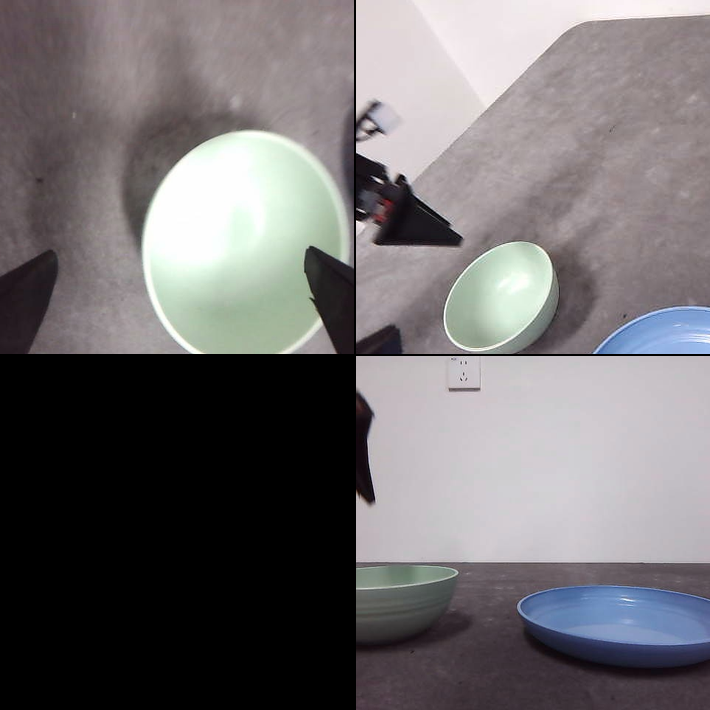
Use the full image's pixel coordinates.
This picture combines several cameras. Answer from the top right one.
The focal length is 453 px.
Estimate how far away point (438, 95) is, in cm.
151.2
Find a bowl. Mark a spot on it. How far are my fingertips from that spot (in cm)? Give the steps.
Where the fingertips would meet: at (571, 338), depth ~ 12.3 cm
Bowl: at (501, 295), depth ~ 55.7 cm
Ahead = object depth - fingertip depth = 55.7 - 12.3 = 43.4 cm
Right of the fingertips ~ -8.2 cm
Down from the fingertips ~ 5.2 cm
Straight-line distance = sqrt(ahead**2 + right**2 + down**2) = sqrt(43.4**2 + (-8.2)**2 + 5.2**2) = 44.5 cm
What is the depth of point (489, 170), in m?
0.77
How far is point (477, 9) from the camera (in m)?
1.22
